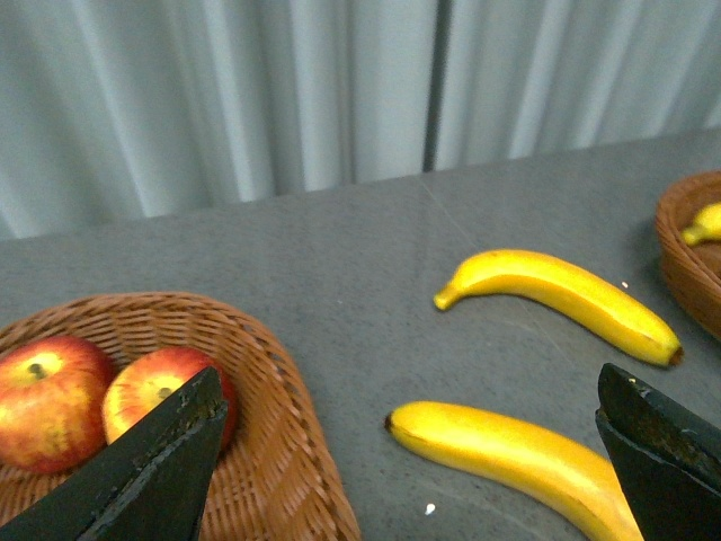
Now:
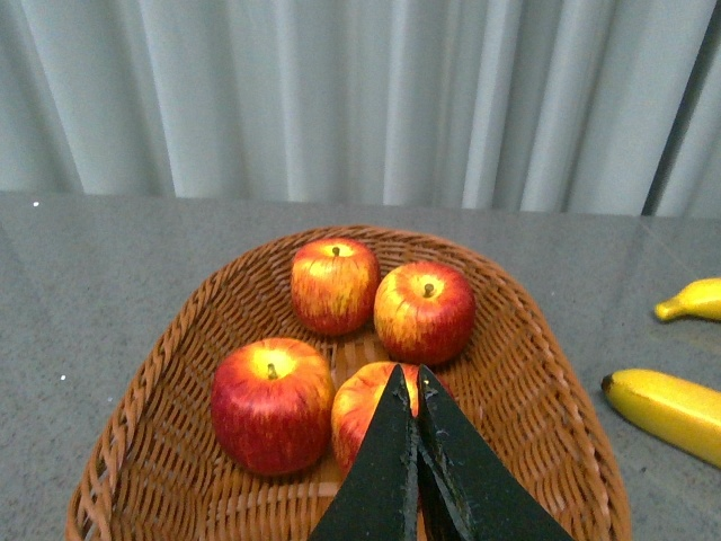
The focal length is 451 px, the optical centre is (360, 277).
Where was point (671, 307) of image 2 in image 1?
[447, 295]
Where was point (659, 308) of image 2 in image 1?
[437, 299]
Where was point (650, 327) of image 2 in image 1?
[433, 319]
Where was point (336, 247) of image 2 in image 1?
[35, 363]
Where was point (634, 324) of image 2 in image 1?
[418, 319]
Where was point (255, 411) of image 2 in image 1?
out of view
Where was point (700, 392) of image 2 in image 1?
[467, 418]
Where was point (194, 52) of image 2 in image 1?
out of view
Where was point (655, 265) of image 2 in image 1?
[435, 236]
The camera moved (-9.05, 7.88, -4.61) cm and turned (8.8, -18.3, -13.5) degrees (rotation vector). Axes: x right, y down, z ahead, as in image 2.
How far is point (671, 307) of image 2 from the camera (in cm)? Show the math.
Same point in image 1: (447, 295)
Lens distortion: small
Without the rotation = (447, 295) rotated by (-8.8, 18.3, 13.5) degrees = (598, 414)
Parallax in y = 414 - 307 = 107 px
Pixels from centre = 414 - 277 = 137 px
Depth = (focal length * move down - pixels from centre * move ahead) / parallax = (451 * 7.88 - 137 * (-4.61)) / 107 = (3553.88 - (-631.57)) / 107 = 4185.45 / 107 = 39.1 cm
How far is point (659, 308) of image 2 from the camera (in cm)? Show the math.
Same point in image 1: (437, 299)
Lens distortion: small
Without the rotation = (437, 299) rotated by (-8.8, 18.3, 13.5) degrees = (585, 415)
Parallax in y = 415 - 308 = 107 px
Pixels from centre = 415 - 277 = 138 px
Depth = (focal length * move down - pixels from centre * move ahead) / parallax = (451 * 7.88 - 138 * (-4.61)) / 107 = (3553.88 - (-636.18)) / 107 = 4190.06 / 107 = 39.2 cm
